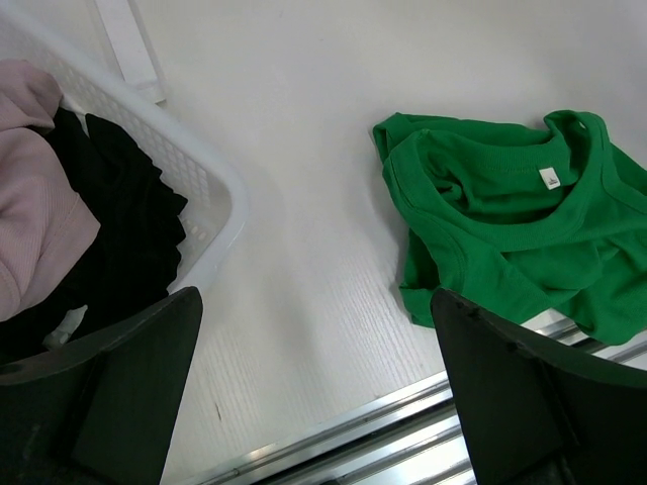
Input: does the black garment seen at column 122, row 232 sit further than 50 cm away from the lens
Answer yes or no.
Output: No.
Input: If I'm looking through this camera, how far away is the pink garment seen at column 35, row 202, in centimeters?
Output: Roughly 25.3 cm.
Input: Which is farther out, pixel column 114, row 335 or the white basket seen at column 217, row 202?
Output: The white basket seen at column 217, row 202.
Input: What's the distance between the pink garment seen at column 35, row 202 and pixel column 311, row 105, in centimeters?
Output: Roughly 25.1 cm.
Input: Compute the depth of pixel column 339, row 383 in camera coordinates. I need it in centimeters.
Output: Roughly 35.4 cm.
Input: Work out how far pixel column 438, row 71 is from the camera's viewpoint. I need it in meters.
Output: Roughly 0.408 m.
